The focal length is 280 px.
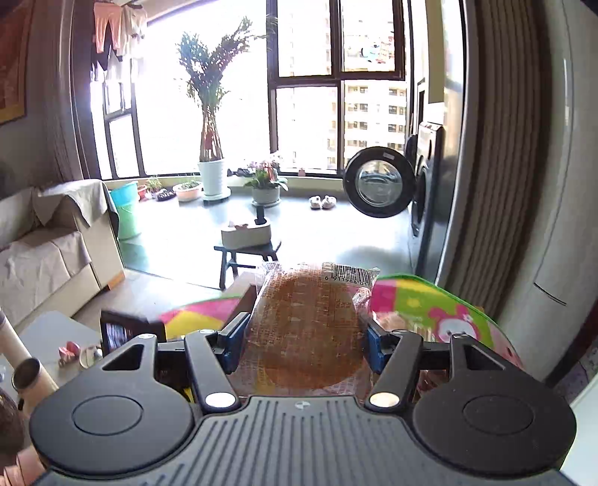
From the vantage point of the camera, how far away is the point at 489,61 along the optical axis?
543 millimetres

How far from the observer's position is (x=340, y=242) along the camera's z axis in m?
1.92

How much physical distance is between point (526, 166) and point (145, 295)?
5.981 feet

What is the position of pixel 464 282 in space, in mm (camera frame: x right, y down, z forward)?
(601, 113, 903)

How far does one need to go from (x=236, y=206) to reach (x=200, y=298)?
1.34 metres

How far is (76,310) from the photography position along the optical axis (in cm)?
112.7

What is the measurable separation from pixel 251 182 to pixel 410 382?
102.27 inches

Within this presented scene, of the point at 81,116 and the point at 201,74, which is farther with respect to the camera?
the point at 201,74

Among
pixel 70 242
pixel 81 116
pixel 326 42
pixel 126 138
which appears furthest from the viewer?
pixel 126 138

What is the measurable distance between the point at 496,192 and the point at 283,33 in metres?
2.57

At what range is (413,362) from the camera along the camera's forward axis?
2.82 inches

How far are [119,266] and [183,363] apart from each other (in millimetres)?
1754

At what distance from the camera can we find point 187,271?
160.3cm

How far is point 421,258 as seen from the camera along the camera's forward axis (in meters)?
1.38

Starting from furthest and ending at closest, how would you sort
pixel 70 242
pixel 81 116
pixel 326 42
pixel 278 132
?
pixel 278 132, pixel 326 42, pixel 81 116, pixel 70 242

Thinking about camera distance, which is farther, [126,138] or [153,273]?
[126,138]

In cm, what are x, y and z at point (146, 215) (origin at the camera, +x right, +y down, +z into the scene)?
(-159.3, -37.4, 251.9)

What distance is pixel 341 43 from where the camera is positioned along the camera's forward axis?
204.1 centimetres

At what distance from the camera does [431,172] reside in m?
1.19

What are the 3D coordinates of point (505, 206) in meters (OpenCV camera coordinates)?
(0.668, -0.148, 0.732)

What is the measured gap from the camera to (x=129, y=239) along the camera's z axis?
2052mm

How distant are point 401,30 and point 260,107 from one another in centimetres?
160.7

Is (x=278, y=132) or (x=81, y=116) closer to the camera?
(x=81, y=116)
